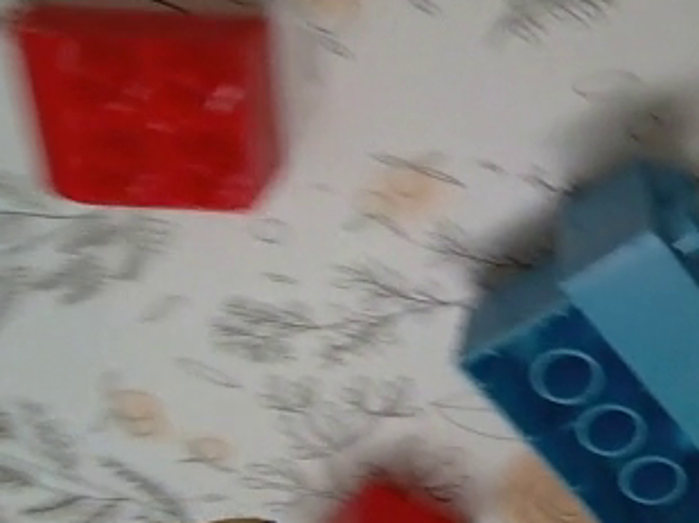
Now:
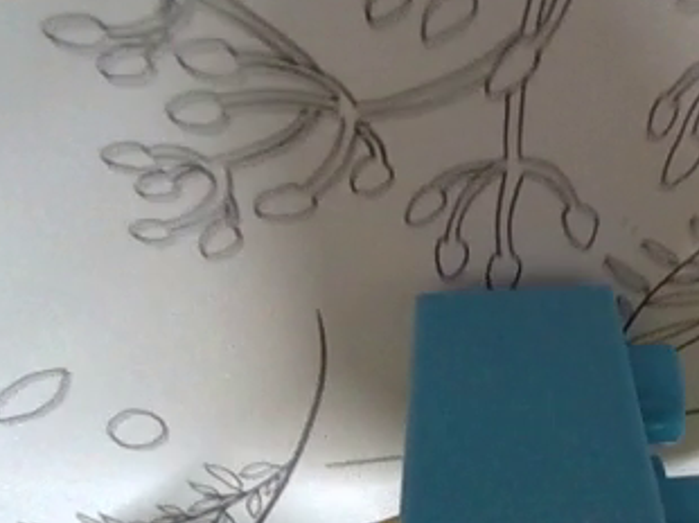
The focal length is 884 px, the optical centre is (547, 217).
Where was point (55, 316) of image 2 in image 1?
[655, 44]
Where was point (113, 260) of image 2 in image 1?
out of view
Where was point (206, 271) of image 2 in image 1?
out of view
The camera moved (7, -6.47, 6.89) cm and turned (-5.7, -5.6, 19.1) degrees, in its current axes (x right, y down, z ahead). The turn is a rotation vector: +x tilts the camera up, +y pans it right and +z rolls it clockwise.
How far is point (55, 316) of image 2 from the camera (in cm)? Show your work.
Same point in image 1: (655, 44)
Lens distortion: small
Corrected for the turn = (655, 44) rotated by (5.7, 5.6, -19.1) degrees = (666, -93)
Disparity in x = 666 - 55 = 611 px
Pixels from centre = 666 - 547 = 119 px
Depth = (focal length * move right - pixels from centre * move ahead) / disparity = (884 * 7 - 119 * 6.89) / 611 = (6188 - 819.91) / 611 = 5368.09 / 611 = 8.8 cm
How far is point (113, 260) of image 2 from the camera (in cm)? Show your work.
Same point in image 1: out of view, so can't triangulate
Estimated depth: about 8.4 cm
